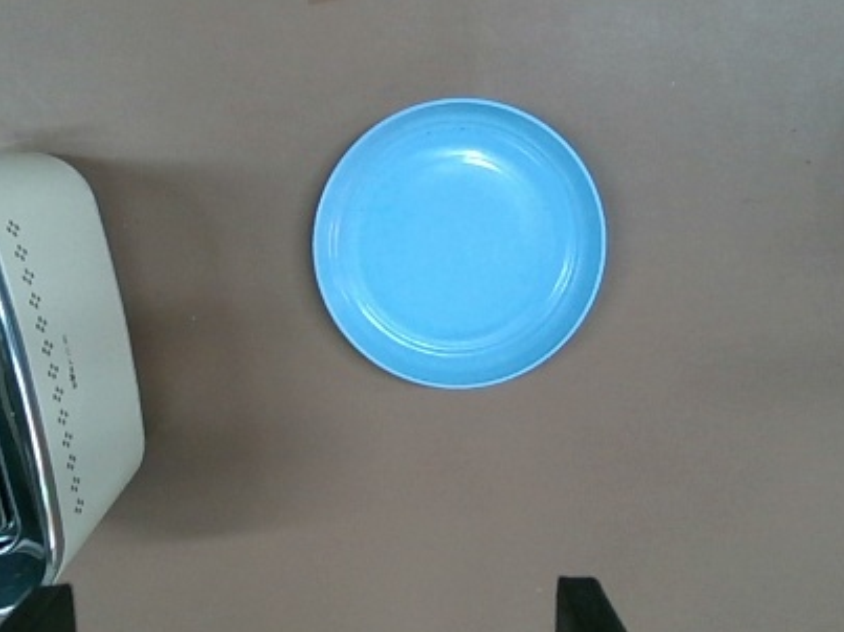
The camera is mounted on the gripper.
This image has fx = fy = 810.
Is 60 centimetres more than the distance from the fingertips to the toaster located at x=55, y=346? Yep.
